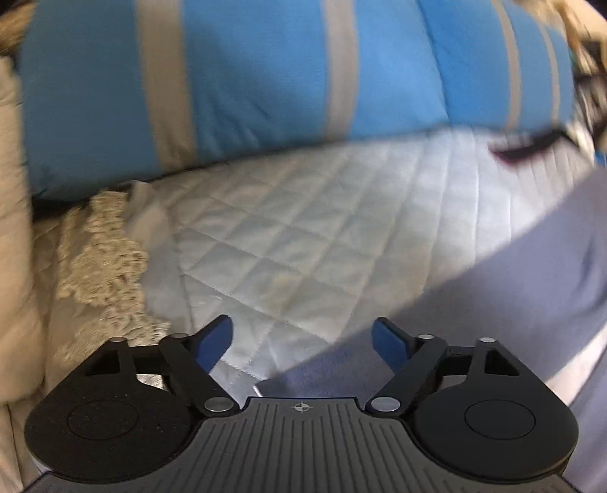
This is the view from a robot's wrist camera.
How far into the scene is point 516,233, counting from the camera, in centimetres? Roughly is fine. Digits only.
26
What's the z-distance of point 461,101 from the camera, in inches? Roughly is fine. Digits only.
15
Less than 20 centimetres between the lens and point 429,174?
No.
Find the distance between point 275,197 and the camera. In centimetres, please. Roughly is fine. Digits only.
30
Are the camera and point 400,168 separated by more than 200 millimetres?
Yes.
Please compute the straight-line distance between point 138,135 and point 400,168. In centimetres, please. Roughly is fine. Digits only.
32
